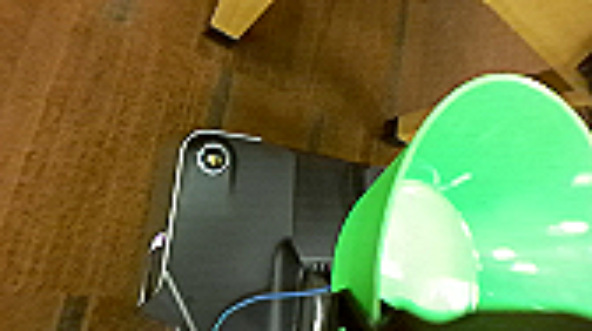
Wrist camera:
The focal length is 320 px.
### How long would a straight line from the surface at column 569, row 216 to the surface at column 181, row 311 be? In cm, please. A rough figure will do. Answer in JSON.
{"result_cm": 49}

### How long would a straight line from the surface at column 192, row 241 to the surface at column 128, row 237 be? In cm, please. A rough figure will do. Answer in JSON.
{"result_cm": 32}

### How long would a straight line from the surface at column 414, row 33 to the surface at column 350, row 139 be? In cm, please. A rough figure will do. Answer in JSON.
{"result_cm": 58}

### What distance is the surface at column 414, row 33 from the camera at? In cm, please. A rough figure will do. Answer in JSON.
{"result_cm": 131}

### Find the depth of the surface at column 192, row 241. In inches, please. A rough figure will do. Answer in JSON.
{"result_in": 20}

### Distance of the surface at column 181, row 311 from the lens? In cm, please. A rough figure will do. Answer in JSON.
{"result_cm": 49}

